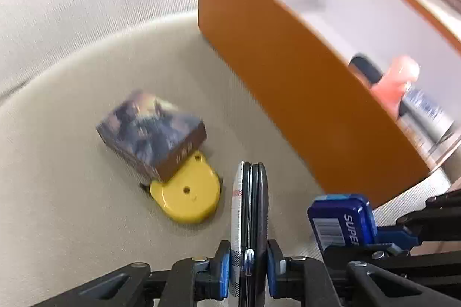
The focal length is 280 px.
> How far away does the yellow disc @ (191, 193) sit from the point where this was shot (centimeters)?
Estimated at 22.7 cm.
> How broad is the yellow disc @ (191, 193) (centimeters)?
The yellow disc @ (191, 193): about 5.4 cm.
> What is the true 3D distance from the orange box @ (288, 13) to the yellow disc @ (191, 193) (centimeters)?
approx 16.4 cm
